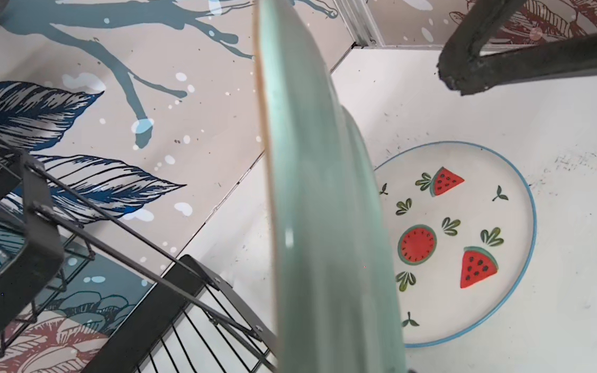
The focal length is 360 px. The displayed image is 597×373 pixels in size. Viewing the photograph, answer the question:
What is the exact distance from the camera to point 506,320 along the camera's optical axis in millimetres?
262

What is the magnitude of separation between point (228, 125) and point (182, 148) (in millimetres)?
80

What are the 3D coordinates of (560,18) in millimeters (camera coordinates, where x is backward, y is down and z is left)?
(-416, -211, -350)

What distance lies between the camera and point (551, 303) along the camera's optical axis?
0.248 meters

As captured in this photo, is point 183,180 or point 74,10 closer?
point 74,10

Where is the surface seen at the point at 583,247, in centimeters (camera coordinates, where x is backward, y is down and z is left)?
(-25.5, 4.7, -23.5)

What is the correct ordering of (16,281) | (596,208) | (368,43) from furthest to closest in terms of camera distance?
(368,43)
(596,208)
(16,281)

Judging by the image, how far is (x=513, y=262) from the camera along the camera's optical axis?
258mm

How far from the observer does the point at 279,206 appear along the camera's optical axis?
0.067 m

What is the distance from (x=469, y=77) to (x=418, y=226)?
24.3 cm

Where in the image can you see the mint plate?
(329, 230)

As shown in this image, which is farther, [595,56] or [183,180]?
[183,180]

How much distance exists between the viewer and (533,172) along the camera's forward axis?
0.319 m

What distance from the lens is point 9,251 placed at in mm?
528

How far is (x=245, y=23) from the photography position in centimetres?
61.0

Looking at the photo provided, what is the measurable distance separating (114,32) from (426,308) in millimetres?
509

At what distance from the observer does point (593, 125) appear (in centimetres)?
30.6

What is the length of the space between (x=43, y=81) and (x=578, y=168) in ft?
2.018

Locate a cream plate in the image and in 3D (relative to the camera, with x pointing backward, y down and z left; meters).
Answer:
(462, 246), at (-0.298, 0.051, -0.147)
